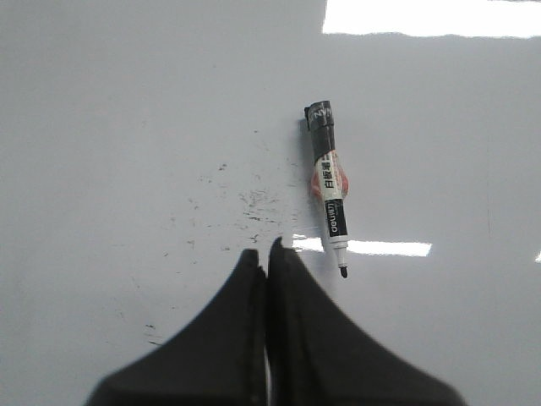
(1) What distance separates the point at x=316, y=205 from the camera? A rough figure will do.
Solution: Approx. 13 inches
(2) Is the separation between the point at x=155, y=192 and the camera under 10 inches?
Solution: Nope
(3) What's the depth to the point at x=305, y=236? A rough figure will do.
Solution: Approx. 13 inches
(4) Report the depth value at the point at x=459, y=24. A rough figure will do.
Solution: Approx. 15 inches
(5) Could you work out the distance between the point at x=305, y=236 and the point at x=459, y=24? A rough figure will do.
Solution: Approx. 9 inches
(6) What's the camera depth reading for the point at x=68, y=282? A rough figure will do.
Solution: Approx. 13 inches
